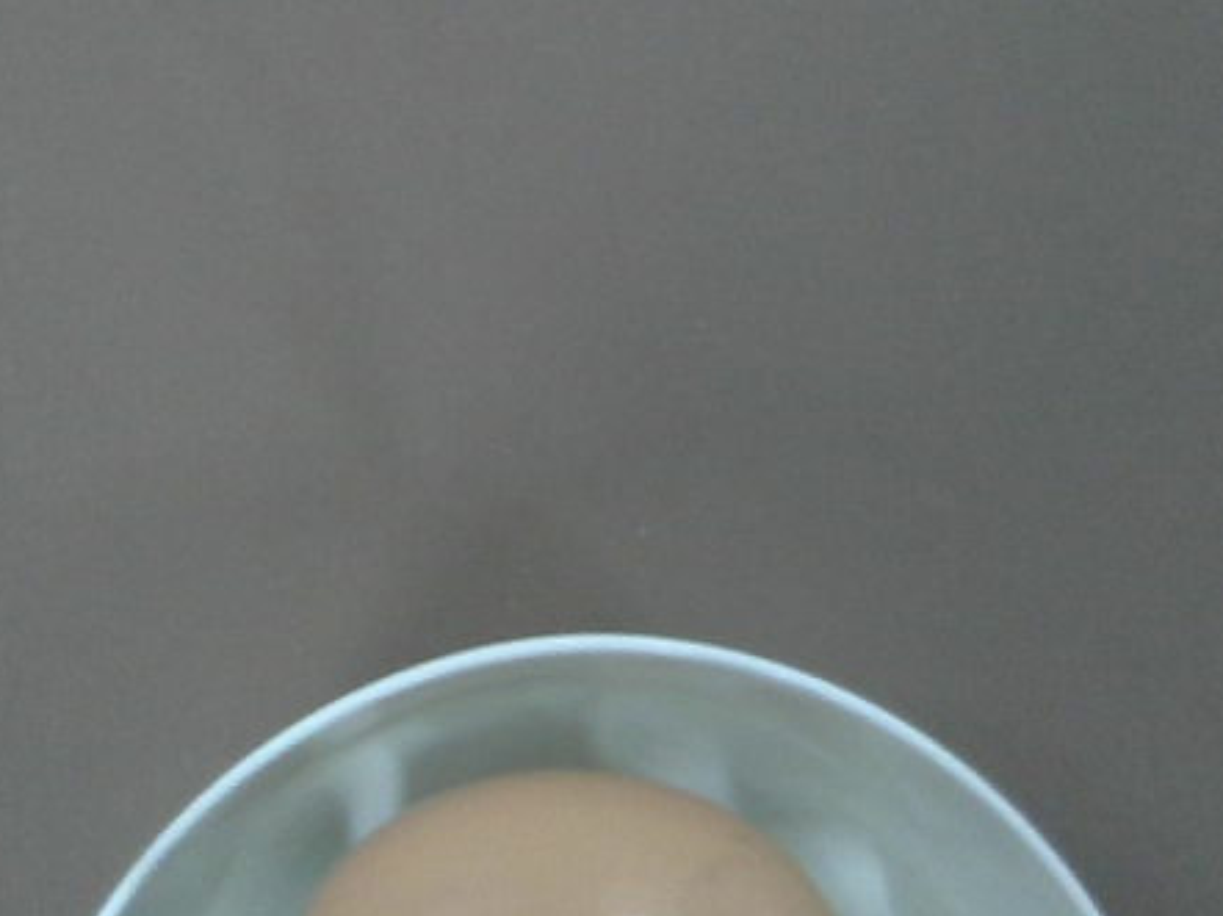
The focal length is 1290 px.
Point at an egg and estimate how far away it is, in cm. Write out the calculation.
Pixel: (527, 867)
Edges: (336, 867), (798, 867)
Size in the image = 798 - 336 = 462 px
Real size ≈ 5.2 cm
Depth = focal length × real size / size in the image = 1290 × 5.2 / 462 = 14.5 cm
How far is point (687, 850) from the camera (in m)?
0.138
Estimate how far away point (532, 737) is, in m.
0.173
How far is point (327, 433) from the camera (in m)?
0.183
